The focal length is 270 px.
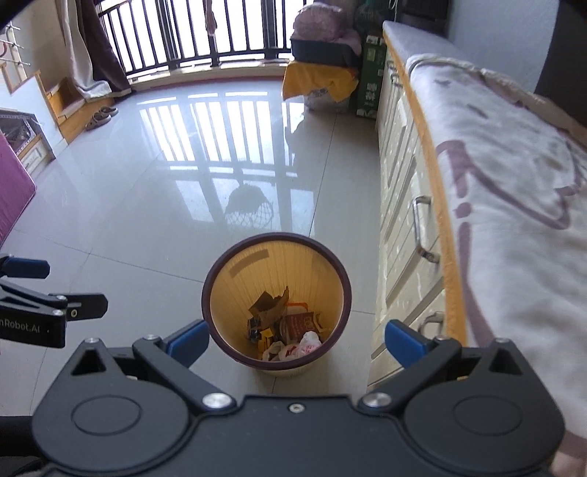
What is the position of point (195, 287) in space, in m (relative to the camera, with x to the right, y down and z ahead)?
(-0.294, 0.091, 0.731)

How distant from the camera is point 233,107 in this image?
1357 mm

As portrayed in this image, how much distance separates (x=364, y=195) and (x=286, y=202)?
27.1 centimetres

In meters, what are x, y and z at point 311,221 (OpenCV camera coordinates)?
(0.036, -0.105, 0.858)

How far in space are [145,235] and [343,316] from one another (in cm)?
76.5

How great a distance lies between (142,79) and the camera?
1.68m

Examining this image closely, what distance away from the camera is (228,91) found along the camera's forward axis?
4.982 ft

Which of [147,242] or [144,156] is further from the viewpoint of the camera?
[144,156]

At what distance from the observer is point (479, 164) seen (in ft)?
0.56

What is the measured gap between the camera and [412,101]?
12.77 inches

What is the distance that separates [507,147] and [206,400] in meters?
0.29

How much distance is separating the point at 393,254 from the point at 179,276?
589 mm

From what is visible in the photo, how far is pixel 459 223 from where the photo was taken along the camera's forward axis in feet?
0.52

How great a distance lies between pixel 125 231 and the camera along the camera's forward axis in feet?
2.82

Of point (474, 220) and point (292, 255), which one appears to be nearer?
point (474, 220)

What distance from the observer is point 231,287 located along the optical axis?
522mm
